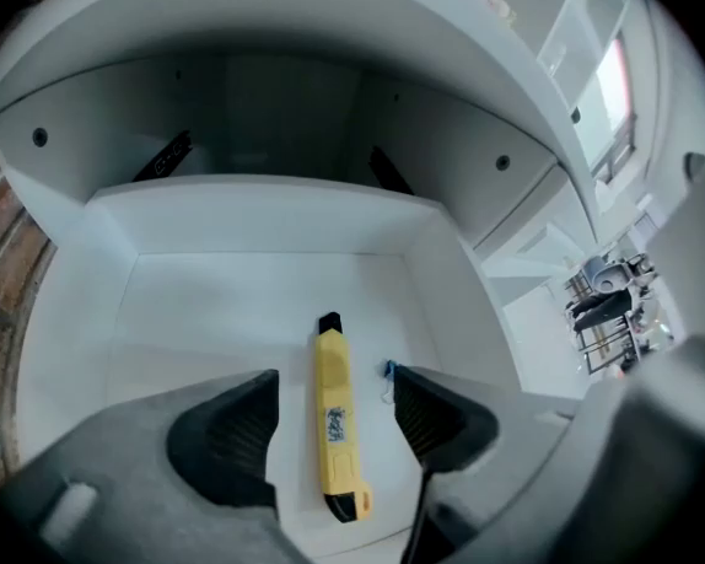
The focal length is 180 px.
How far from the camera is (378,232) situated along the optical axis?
0.190 meters

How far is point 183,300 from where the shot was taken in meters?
0.127

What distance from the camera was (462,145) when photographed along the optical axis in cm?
16.0

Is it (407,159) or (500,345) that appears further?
(407,159)

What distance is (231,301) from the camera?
14.5 cm

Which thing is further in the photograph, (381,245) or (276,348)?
(381,245)

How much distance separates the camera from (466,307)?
15.5 cm

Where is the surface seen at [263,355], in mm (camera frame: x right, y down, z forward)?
(-72, 61, 136)

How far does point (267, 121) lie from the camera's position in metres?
0.394

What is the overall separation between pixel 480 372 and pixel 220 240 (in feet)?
0.869

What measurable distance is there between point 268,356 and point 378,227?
0.157 metres

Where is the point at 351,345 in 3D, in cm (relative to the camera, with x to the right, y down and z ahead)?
(0.0, 5.9, 16.5)

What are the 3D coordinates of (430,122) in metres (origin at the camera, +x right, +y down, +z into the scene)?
(0.107, -0.212, 0.194)

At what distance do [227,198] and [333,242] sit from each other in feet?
0.348

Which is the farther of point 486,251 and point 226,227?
point 486,251

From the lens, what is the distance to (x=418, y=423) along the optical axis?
0.067m

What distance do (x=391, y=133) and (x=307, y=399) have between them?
40.2 centimetres

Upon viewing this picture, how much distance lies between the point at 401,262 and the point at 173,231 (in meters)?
0.245

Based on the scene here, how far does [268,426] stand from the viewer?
2.93 inches

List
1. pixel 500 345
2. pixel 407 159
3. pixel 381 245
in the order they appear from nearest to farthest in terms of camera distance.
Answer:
pixel 500 345 → pixel 381 245 → pixel 407 159

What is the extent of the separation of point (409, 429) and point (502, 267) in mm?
222

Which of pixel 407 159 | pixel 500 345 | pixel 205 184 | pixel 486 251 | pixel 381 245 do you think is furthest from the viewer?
pixel 407 159

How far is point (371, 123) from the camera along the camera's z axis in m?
0.337
